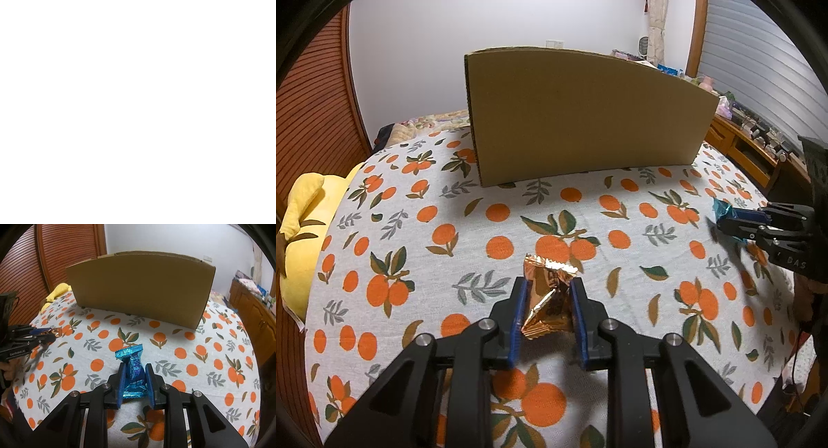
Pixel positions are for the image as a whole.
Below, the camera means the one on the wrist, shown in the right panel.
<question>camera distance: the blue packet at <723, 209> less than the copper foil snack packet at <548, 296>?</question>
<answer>no</answer>
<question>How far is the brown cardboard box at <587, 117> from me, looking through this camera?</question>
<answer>It's 16.5 cm away.</answer>
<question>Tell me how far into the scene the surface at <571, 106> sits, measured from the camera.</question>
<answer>15.1 cm from the camera.</answer>
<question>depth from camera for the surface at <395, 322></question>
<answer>It's roughly 10.2 cm from the lens.</answer>
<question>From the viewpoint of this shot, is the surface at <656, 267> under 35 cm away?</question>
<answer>yes</answer>
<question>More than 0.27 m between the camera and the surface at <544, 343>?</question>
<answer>no</answer>
